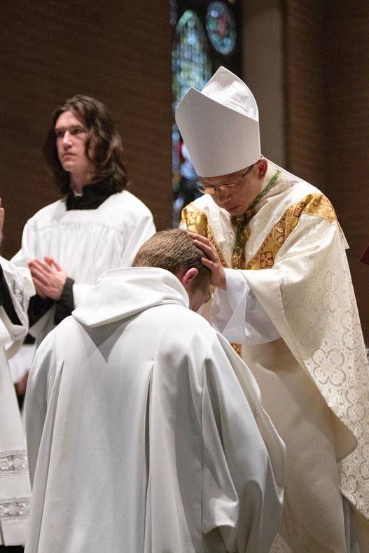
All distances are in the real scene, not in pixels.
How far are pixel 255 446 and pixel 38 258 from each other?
2742 millimetres

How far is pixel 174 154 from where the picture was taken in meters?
7.61

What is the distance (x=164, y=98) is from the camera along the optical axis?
7.26m

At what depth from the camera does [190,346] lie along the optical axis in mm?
2484

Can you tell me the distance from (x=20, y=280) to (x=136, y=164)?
2720mm

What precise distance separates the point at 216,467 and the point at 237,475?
0.21ft

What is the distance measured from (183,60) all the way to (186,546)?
5.99 m

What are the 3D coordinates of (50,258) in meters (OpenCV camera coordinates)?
(-0.67, -0.09, 4.65)

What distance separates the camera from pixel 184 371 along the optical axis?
2.48 meters

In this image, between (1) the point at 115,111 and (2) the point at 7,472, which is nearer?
(2) the point at 7,472

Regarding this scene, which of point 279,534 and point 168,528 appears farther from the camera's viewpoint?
point 279,534

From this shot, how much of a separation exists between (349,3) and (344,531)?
5663 millimetres

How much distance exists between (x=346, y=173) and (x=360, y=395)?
4633 mm

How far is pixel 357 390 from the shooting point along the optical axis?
358 cm

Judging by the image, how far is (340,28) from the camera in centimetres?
809

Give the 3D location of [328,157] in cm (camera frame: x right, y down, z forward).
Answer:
(125, -103, 811)

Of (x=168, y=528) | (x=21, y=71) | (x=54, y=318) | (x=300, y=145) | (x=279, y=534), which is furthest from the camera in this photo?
(x=300, y=145)

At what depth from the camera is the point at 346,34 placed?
8.05 meters

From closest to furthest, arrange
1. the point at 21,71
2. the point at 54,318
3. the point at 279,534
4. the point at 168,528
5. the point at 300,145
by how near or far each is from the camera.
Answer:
the point at 168,528 < the point at 279,534 < the point at 54,318 < the point at 21,71 < the point at 300,145

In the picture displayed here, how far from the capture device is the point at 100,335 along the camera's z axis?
259cm

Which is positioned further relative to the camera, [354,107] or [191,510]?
[354,107]

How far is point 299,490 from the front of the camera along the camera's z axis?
3.52 m

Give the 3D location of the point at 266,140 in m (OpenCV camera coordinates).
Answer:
(0.69, -1.14, 7.83)
